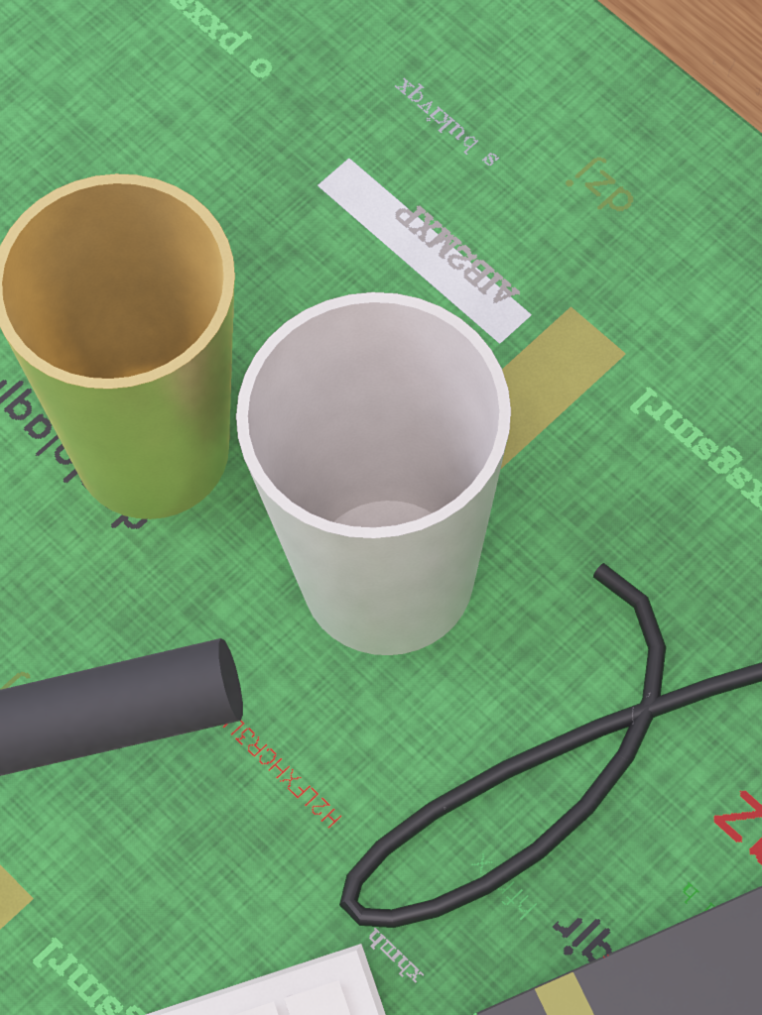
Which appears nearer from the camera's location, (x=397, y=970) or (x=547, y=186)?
(x=397, y=970)

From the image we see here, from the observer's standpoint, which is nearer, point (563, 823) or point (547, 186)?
point (563, 823)

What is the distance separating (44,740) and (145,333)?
18.1 cm

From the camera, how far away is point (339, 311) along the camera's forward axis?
0.90 metres

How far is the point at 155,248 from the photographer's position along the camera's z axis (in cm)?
94.7

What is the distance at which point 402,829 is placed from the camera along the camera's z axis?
946 mm

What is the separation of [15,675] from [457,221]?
20.2 centimetres

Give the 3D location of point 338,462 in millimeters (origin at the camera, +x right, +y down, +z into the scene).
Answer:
(-12, -13, 966)

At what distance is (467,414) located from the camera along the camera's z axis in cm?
92.5

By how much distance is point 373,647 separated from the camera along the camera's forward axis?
96.8 cm

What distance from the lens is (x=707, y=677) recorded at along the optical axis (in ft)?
3.18

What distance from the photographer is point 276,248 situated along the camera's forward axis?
103.4 centimetres

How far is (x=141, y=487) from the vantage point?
96.9 centimetres

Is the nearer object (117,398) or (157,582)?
(117,398)

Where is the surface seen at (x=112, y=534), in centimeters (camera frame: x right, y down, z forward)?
(-8.1, 0.8, 99.5)

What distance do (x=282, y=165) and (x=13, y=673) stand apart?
0.19 metres

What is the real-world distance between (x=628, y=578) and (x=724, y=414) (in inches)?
2.45
